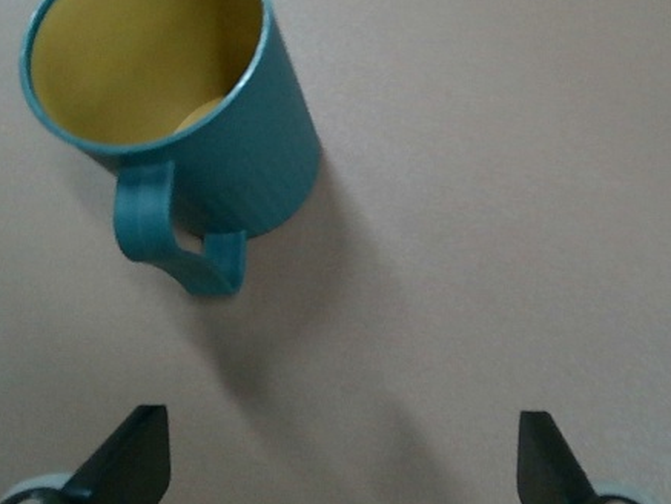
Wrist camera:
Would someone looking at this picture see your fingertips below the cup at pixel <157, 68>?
Yes
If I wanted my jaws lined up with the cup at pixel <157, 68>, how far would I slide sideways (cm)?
8.2 cm to the left
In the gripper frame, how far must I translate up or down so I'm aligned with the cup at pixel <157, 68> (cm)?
11.6 cm up
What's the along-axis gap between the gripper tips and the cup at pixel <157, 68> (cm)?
Approx. 9.0 cm
